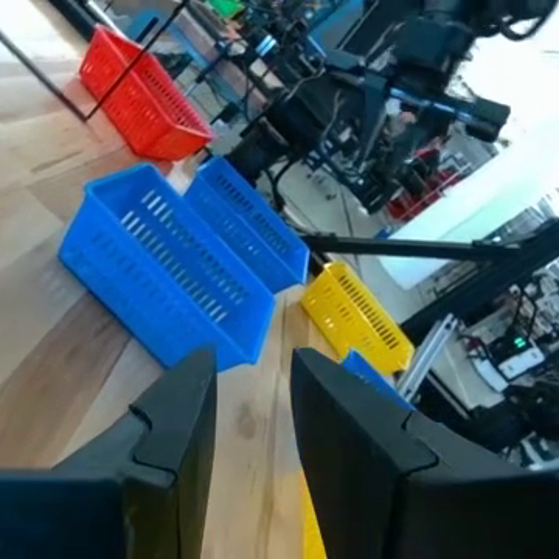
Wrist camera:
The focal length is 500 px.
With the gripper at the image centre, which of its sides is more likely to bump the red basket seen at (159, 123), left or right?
left
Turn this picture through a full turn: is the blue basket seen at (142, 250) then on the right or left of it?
left
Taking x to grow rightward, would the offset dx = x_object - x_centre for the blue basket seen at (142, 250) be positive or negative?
negative
